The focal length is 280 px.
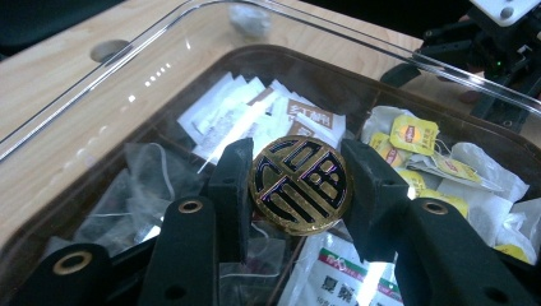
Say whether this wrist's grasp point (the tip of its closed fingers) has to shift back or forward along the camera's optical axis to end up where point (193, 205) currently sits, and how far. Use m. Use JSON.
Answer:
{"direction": "back", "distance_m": 0.041}

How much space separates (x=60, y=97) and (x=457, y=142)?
36.7 cm

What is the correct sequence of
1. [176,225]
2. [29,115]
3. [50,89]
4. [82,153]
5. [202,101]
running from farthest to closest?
[50,89] > [29,115] > [82,153] > [202,101] > [176,225]

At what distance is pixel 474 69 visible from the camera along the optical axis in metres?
0.250

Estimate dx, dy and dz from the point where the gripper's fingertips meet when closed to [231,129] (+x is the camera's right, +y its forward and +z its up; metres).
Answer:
(-0.040, 0.106, 0.025)

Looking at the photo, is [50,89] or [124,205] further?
[50,89]

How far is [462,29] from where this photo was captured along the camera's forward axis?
0.251 m

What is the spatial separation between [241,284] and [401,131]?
0.154 metres

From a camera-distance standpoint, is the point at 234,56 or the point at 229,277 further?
the point at 234,56

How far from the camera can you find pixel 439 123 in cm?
20.4

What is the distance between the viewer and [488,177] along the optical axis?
190 millimetres

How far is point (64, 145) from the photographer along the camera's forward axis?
249 mm

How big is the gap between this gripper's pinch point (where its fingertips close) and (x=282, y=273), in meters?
0.060

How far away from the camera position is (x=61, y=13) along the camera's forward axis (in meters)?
0.690

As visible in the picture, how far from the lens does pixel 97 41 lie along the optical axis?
1.138 feet

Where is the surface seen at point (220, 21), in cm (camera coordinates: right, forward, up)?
(-6.8, 38.2, 18.3)

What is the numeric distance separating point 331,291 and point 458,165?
0.425 ft

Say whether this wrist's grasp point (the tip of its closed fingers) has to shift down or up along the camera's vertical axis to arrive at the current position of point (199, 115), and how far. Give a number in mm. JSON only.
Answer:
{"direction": "up", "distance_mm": 36}

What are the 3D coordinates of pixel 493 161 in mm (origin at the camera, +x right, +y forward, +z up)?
(159, 194, -6)

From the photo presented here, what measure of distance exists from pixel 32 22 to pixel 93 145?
658mm

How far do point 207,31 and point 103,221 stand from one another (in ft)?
0.949

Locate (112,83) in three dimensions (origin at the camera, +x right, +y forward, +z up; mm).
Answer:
(-171, 300, 76)

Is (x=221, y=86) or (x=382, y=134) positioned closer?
(x=382, y=134)

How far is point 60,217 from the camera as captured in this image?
0.149 meters

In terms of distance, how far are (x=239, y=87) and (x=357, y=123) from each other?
11.0 cm

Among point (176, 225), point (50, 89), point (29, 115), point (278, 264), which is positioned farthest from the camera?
point (50, 89)

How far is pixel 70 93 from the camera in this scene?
0.288 meters
